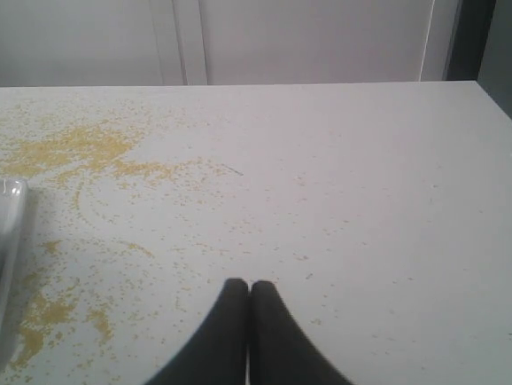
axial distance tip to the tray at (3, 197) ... 0.343m
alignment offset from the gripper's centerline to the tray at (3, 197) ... Left: 0.259m / down: 0.096m
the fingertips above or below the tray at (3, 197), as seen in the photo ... Below
